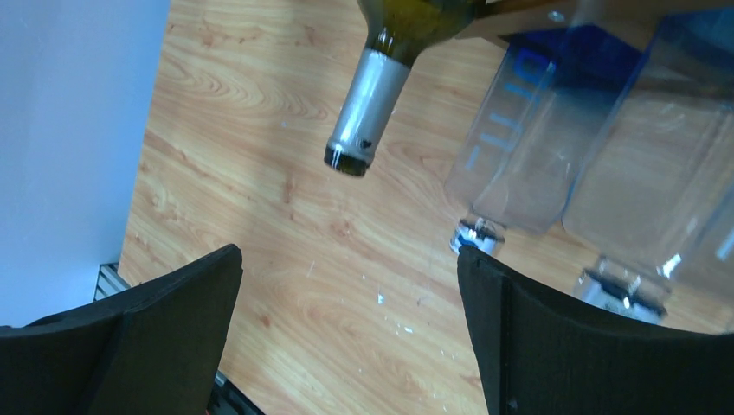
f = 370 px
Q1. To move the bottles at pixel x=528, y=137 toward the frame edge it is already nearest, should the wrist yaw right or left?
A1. left

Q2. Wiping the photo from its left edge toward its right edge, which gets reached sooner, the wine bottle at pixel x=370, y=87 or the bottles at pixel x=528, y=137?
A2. the wine bottle

